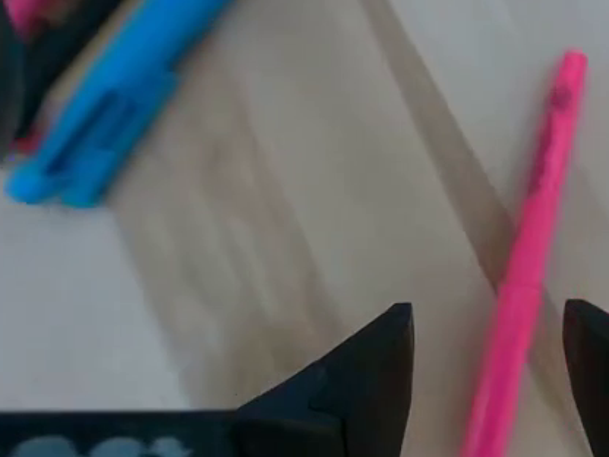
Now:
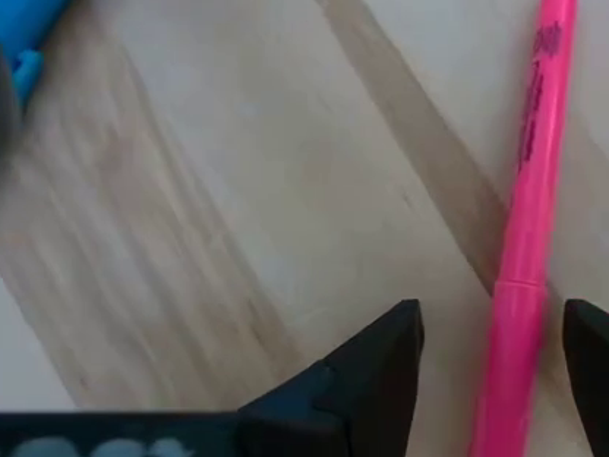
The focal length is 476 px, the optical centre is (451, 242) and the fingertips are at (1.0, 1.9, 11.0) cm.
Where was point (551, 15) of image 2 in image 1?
[564, 82]
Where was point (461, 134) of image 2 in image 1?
[485, 165]
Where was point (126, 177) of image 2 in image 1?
[223, 178]
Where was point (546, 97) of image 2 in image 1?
[555, 142]
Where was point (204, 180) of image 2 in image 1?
[282, 186]
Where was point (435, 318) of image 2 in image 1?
[451, 318]
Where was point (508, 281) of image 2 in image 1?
[514, 285]
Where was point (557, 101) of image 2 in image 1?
[560, 147]
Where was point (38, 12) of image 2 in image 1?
[178, 45]
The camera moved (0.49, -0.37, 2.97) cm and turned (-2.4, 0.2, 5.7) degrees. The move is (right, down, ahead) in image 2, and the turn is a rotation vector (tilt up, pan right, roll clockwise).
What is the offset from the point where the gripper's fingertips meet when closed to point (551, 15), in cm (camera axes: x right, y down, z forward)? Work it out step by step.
In image 1: (564, 82)
Lens distortion: small
Corrected for the turn = (564, 82) rotated by (2.4, -0.2, -5.7) degrees = (546, 49)
Disparity in y = 49 − 15 = 34 px
Pixels from centre = 49 − 242 = -193 px
Depth = (focal length × move down − pixels from centre × move ahead) / disparity = (476 × (-0.37) − (-193) × 2.97) / 34 = (-176.12 − (-573.21)) / 34 = 397.09 / 34 = 11.7 cm
Right of the camera = (x − centre x) × depth / focal length = (551 − 451) × 11.7 / 476 = 2.5 cm
Down from the camera = (y − centre y) × depth / focal length = (15 − 242) × 11.7 / 476 = -5.6 cm
Offset = (right, down, depth) − fingertips = (2.5, -5.6, 11.7) − (1.0, 1.9, 11.0) = (1.5, -7.5, 0.7) cm
Between the fingers? no
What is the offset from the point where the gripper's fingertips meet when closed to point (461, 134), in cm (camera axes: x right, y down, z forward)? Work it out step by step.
In image 1: (485, 165)
Lens distortion: small
Corrected for the turn = (485, 165) rotated by (2.4, -0.2, -5.7) degrees = (475, 141)
Disparity in x = 475 − 461 = 14 px
Pixels from centre = 475 − 451 = 24 px
Depth = (focal length × move right − pixels from centre × move ahead) / disparity = (476 × 0.49 − 24 × 2.97) / 14 = (233.24 − 71.28) / 14 = 161.96 / 14 = 11.6 cm
Right of the camera = (x − centre x) × depth / focal length = (461 − 451) × 11.6 / 476 = 0.2 cm
Down from the camera = (y − centre y) × depth / focal length = (134 − 242) × 11.6 / 476 = -2.6 cm
Offset = (right, down, depth) − fingertips = (0.2, -2.6, 11.6) − (1.0, 1.9, 11.0) = (-0.8, -4.5, 0.6) cm
Between the fingers? no
